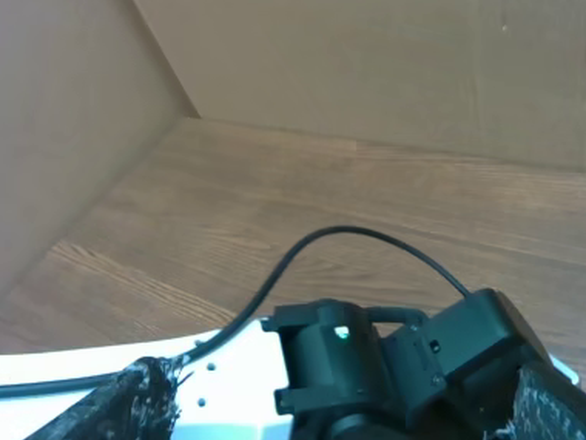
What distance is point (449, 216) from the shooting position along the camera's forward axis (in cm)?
70.6

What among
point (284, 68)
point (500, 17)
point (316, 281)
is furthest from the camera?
point (284, 68)

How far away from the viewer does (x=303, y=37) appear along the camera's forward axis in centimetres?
79.4

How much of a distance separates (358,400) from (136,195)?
2.880 feet

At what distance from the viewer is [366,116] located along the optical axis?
0.846 m

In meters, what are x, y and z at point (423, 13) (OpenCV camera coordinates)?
(0.172, -0.272, 0.633)

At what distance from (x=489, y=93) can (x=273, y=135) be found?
1.528ft

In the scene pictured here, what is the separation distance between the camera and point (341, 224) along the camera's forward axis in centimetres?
77.9

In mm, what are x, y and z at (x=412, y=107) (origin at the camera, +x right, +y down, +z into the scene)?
(189, -178, 768)

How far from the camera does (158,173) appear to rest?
1.075m

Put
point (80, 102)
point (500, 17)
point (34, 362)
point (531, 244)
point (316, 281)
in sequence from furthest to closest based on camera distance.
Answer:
point (80, 102)
point (316, 281)
point (531, 244)
point (500, 17)
point (34, 362)

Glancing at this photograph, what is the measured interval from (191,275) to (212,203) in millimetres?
164

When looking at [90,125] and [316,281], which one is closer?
[316,281]

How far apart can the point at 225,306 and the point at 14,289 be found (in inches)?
18.56

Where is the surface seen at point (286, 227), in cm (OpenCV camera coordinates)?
(-0.9, 1.2, 82.1)

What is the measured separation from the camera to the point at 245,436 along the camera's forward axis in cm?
25.1

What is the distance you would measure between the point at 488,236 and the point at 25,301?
31.53 inches

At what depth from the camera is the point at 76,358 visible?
26.2 centimetres

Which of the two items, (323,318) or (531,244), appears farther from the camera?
(531,244)

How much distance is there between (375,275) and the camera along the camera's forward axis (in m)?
0.688

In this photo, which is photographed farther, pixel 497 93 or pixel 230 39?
pixel 230 39

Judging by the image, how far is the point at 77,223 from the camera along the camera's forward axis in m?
1.059

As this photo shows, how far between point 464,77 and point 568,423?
2.209 ft
